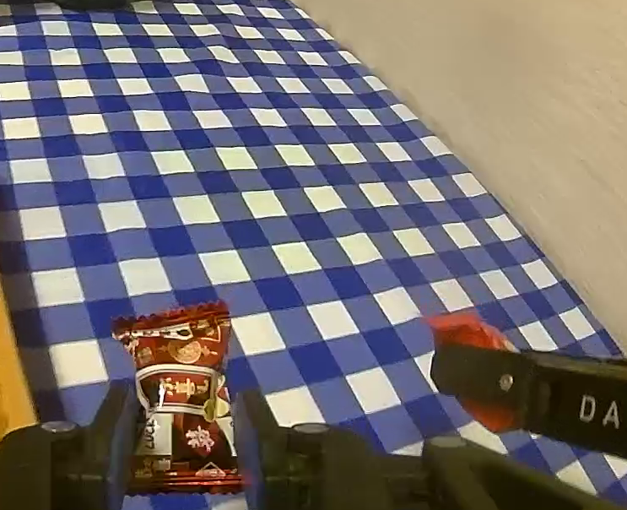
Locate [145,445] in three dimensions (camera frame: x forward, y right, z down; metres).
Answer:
(0.138, -0.038, 0.044)

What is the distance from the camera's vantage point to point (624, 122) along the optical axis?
461 mm

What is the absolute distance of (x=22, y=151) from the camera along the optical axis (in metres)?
0.419

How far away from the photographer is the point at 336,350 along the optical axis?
1.269 ft

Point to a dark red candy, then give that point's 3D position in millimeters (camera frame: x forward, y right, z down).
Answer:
(184, 397), at (151, -31, 35)

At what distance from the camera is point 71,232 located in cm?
38.1

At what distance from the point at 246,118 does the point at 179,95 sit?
6.3 centimetres

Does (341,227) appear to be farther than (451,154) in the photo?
No

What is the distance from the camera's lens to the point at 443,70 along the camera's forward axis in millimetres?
616

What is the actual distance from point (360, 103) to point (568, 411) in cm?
50.8

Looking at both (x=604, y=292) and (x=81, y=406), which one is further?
(x=604, y=292)

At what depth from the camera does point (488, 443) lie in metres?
0.372

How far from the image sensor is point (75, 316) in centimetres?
33.7

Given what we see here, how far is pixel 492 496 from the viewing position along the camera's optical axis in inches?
3.44

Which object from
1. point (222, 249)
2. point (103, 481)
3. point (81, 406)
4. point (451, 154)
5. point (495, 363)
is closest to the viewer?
point (103, 481)

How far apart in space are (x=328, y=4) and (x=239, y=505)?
623 millimetres

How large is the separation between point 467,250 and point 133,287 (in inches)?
10.86

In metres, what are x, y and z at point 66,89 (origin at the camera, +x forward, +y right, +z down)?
(0.490, -0.205, -0.142)
